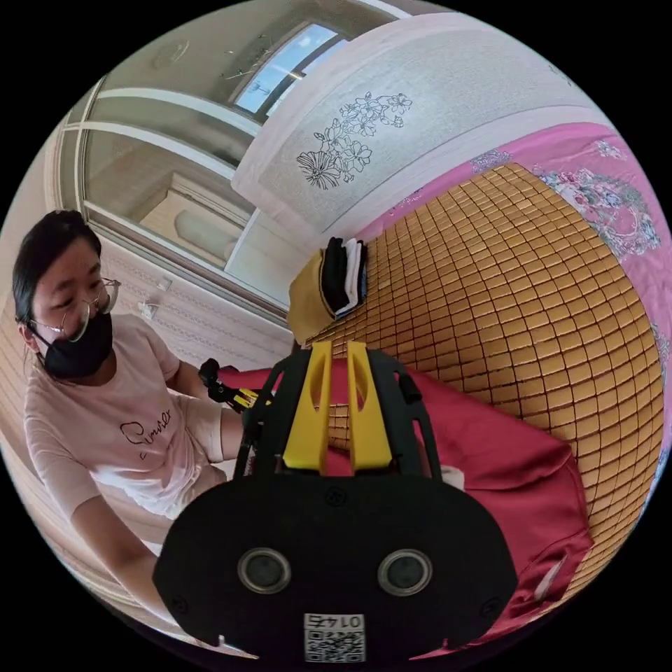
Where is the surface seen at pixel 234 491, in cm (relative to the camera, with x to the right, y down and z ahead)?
(-3.0, 4.3, 4.3)

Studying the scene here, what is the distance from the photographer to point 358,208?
62.7 centimetres

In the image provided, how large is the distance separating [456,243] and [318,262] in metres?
0.362

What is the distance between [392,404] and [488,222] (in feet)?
1.561

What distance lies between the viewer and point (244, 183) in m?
0.579

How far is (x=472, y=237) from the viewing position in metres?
0.327

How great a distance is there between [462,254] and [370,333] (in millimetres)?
279

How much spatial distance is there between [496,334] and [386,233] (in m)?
0.487

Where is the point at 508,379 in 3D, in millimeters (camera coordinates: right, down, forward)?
(246, 52, 214)

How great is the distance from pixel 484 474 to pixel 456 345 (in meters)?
0.208

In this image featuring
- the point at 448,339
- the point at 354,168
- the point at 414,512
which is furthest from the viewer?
the point at 354,168

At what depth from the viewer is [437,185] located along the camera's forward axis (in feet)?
1.472

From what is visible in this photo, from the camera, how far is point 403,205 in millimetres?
553

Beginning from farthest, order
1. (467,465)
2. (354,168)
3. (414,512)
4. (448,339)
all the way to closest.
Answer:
(354,168)
(448,339)
(467,465)
(414,512)

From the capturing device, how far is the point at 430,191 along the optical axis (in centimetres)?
46.8

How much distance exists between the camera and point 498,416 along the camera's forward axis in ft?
0.657

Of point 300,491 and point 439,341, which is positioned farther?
point 439,341

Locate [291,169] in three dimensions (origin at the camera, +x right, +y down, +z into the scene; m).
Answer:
(-0.161, -0.614, 0.525)

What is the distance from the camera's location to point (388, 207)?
59.9cm

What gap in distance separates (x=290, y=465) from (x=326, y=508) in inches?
0.83

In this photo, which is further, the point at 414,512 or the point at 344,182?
the point at 344,182

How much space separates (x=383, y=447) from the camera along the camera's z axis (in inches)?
2.44

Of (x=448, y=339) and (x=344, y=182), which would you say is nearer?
(x=448, y=339)
